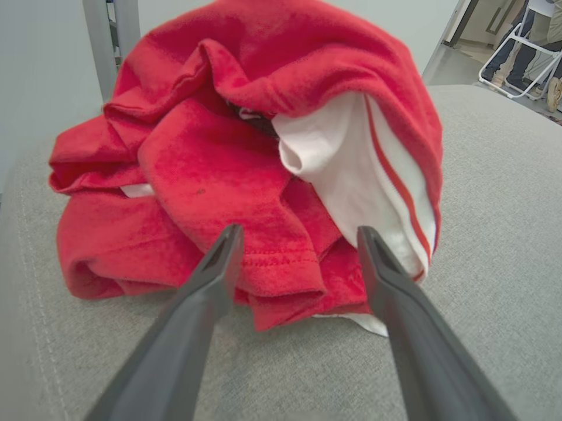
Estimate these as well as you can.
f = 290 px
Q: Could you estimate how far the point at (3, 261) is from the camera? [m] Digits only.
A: 0.225
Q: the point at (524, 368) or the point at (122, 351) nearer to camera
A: point at (122, 351)
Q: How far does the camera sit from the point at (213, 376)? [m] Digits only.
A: 0.151
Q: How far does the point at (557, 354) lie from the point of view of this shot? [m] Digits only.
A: 0.198
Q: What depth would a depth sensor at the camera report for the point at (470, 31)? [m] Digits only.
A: 3.062
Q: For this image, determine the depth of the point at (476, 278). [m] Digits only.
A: 0.226
